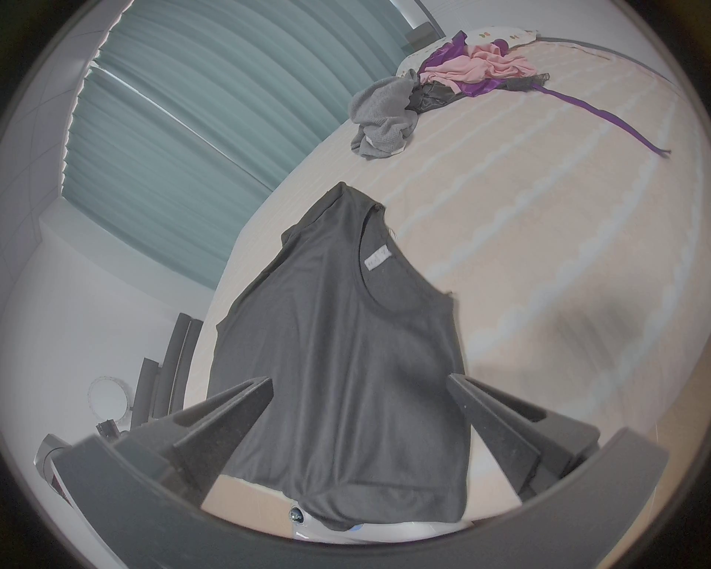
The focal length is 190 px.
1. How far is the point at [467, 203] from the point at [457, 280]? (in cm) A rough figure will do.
9 centimeters
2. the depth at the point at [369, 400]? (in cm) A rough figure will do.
15 centimeters
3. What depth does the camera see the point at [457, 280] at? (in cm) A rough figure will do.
15 centimeters
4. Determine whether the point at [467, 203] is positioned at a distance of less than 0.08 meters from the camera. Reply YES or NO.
NO
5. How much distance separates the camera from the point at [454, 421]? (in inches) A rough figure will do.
4 inches
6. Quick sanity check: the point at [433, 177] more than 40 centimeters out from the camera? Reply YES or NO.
NO
